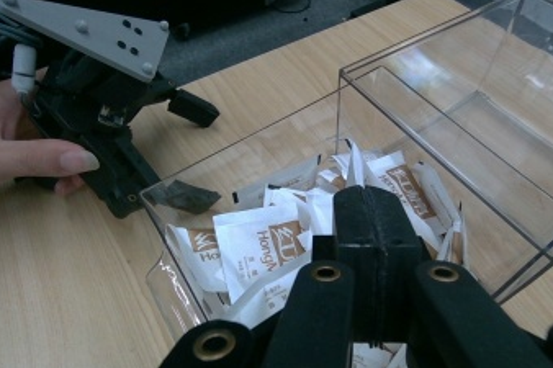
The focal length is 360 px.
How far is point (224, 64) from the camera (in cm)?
126.7
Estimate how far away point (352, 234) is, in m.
0.09
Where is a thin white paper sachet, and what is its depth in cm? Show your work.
Position in the image: (259, 231)
Endpoints: (222, 259), (299, 243)
Apparent size = sqrt((299 - 222)^2 + (259 - 243)^2) = 79 px
Real size ≈ 4.3 cm
Depth = focal length * real size / apparent size = 360 * 4.3 / 79 = 19.6 cm
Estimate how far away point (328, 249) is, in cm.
9.4
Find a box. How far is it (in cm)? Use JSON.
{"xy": [537, 120], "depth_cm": 34.0}
